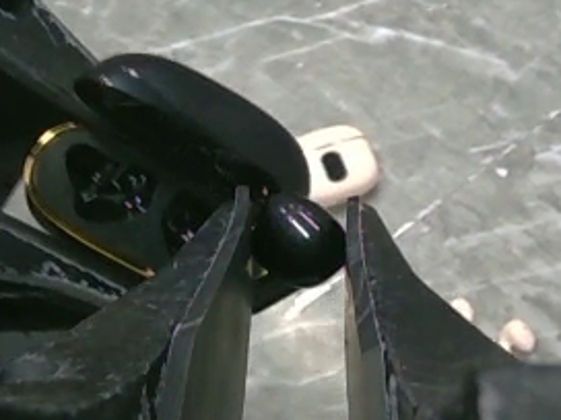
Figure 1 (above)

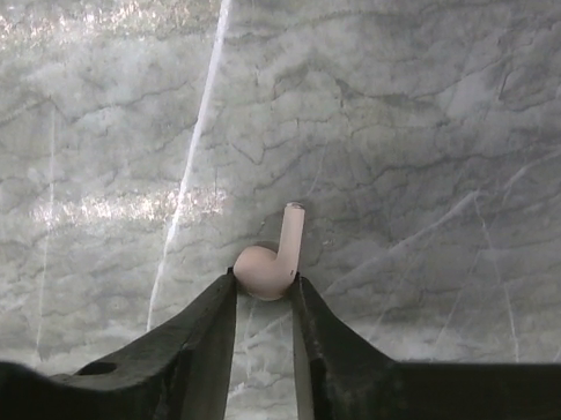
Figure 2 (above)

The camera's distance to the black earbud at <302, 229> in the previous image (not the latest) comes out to 13 centimeters.
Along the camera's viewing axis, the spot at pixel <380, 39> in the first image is 52 centimeters out.
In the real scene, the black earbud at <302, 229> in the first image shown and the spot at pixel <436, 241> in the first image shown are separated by 35 centimeters, point to point.
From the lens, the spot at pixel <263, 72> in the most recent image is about 13 centimeters away.
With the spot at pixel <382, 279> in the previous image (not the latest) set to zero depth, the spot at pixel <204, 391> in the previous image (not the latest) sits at -4 centimeters.
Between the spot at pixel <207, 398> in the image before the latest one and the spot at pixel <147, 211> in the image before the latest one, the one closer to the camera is the spot at pixel <207, 398> in the image before the latest one.
